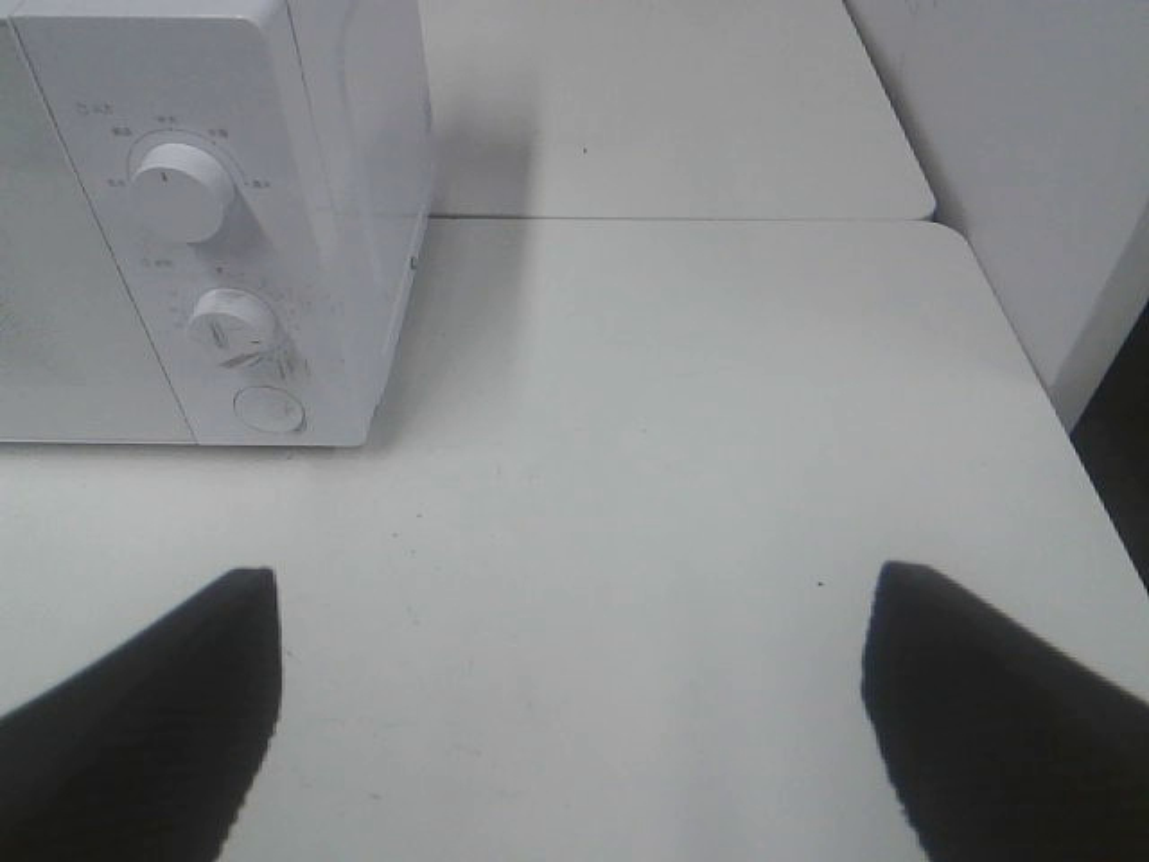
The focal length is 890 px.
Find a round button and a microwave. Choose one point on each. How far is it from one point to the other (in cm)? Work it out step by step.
Round button: pixel (264, 408), depth ~ 46.6 cm
Microwave: pixel (218, 169), depth ~ 36.3 cm
Difference across the image ~ 9.9 cm
Depth difference = 46.6 - 36.3 = 10.3 cm
Distance = sqrt(difference across the image**2 + depth difference**2) = sqrt(9.9**2 + 10.3**2) = 14.3 cm
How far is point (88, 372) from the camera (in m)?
0.453
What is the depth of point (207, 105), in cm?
34.7
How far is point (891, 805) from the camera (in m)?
0.375
